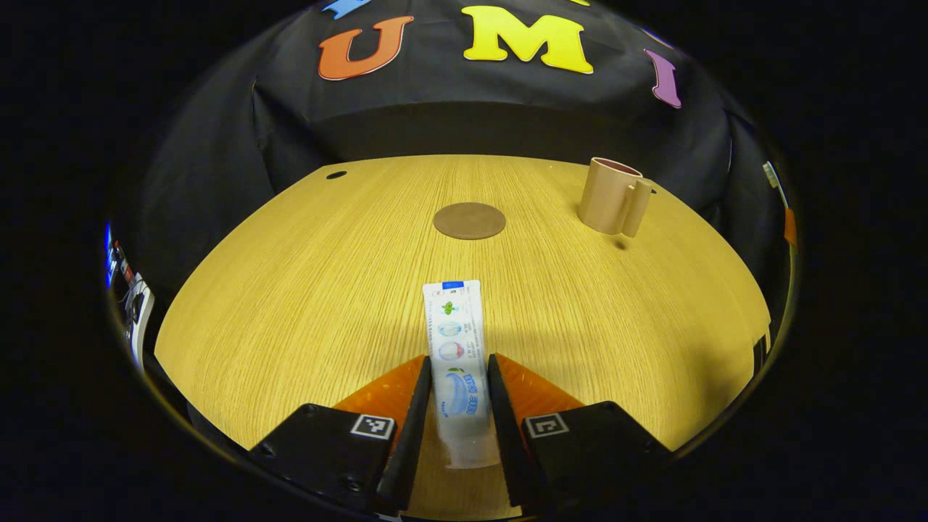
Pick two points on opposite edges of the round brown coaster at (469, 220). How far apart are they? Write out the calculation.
Real size ≈ 10.0 cm
Edges: (433, 221), (505, 221)
Size in pixels = 505 − 433 = 72 px
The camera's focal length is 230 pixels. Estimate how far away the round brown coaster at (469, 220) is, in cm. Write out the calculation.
Depth = focal length × real size / size in pixels = 230 × 10.0 / 72 = 31.9 cm
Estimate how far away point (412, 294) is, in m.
0.212
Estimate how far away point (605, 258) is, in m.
0.253
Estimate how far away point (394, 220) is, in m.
0.317
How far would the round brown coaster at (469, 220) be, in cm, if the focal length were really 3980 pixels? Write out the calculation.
Depth = focal length × real size / size in pixels = 3980 × 10.0 / 72 = 552.8 cm
